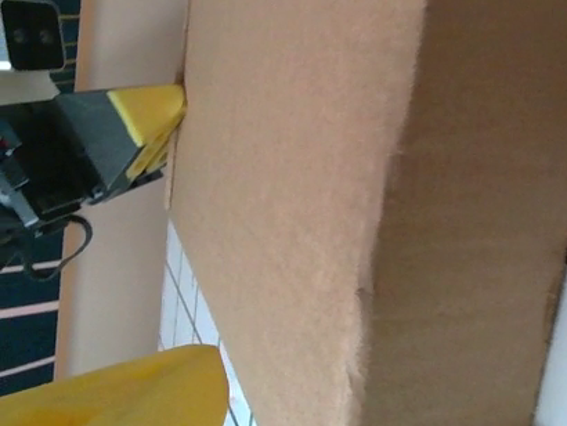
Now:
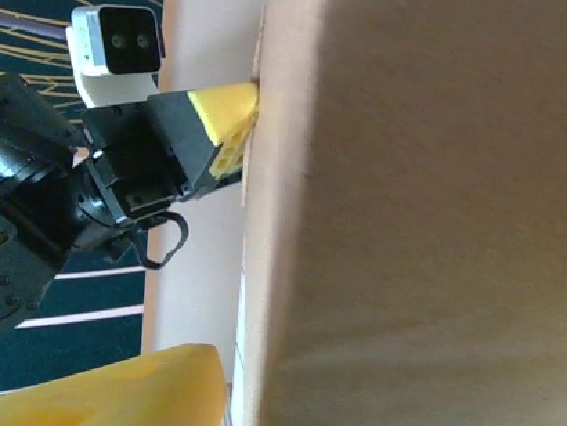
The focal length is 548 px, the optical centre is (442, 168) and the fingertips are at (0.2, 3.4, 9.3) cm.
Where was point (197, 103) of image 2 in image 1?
[118, 102]
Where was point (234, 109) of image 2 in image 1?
[159, 110]
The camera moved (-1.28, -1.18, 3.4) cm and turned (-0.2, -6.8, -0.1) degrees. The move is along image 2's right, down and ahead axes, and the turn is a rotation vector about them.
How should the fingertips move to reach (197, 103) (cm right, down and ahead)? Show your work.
Match in image 1: (118, 102)
Lens distortion: small
With the camera's turn undone = (118, 102) rotated by (0.2, 6.8, 0.1) degrees = (200, 104)
Shift in x = 200 - 197 = 3 px, too small to triangulate
Estimated depth ≈ 30.5 cm
Right of the camera = (x - centre x) · depth / focal length = (197 - 442) · 30.5 / 548 = -13.6 cm
Down from the camera = (y - centre y) · depth / focal length = (103 - 168) · 30.5 / 548 = -3.6 cm
From the fingertips = (right, down, depth) - fingertips = (-13.6, -3.6, 30.5) - (0.2, 3.4, 9.3) = (-13.8, -7.0, 21.2) cm
Would closing now pinch that exact spot? no
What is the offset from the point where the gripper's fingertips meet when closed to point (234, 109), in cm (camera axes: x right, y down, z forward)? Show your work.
Match in image 1: (159, 110)
Lens distortion: small
With the camera's turn undone = (159, 110) rotated by (0.2, 6.8, 0.1) degrees = (237, 111)
Shift in x = 237 - 234 = 3 px, too small to triangulate
Estimated depth ≈ 30.9 cm
Right of the camera = (x - centre x) · depth / focal length = (234 - 442) · 30.9 / 548 = -11.7 cm
Down from the camera = (y - centre y) · depth / focal length = (109 - 168) · 30.9 / 548 = -3.3 cm
From the fingertips = (right, down, depth) - fingertips = (-11.7, -3.3, 30.9) - (0.2, 3.4, 9.3) = (-11.9, -6.7, 21.6) cm
Would closing now pinch that exact spot? no
